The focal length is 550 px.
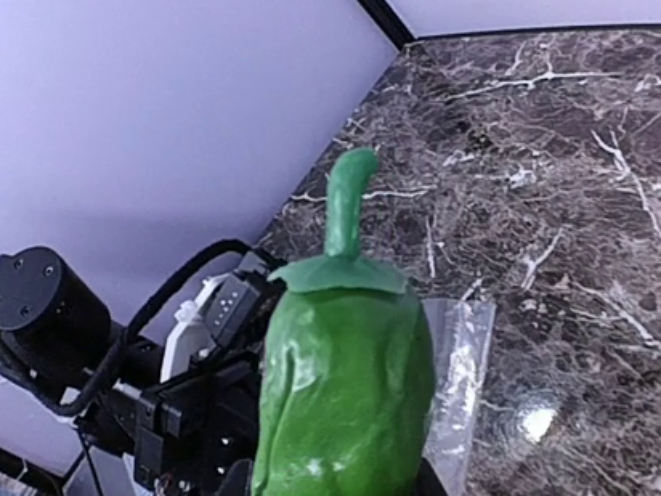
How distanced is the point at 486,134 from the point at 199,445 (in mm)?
504

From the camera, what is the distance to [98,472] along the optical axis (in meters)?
0.768

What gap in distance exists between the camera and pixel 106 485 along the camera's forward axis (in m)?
0.731

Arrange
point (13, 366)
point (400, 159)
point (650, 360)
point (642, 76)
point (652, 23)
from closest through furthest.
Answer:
point (13, 366) < point (650, 360) < point (642, 76) < point (652, 23) < point (400, 159)

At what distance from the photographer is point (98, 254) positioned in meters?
0.783

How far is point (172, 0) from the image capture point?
0.751m

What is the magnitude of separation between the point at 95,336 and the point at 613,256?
40.8 cm

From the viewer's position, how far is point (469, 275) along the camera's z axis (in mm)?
538

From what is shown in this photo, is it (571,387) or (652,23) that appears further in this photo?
(652,23)

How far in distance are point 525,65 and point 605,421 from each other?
479 millimetres

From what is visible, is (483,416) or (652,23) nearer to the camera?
(483,416)

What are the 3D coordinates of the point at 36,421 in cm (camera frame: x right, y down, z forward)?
(-47.9, 29.2, 78.6)

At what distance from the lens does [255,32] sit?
83.4cm

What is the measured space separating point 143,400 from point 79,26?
2.072 feet

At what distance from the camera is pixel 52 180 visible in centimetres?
72.1

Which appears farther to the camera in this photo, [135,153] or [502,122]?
[135,153]

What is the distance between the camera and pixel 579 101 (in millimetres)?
563

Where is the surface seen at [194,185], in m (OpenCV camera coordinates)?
(-0.213, -0.097, 0.841)

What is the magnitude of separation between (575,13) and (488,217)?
0.331 meters

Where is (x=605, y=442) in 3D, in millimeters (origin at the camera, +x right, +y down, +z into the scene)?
(200, 145, 352)

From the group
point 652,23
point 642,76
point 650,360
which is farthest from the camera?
point 652,23

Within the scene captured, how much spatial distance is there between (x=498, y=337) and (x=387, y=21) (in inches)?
26.56

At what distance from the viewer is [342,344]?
0.072m
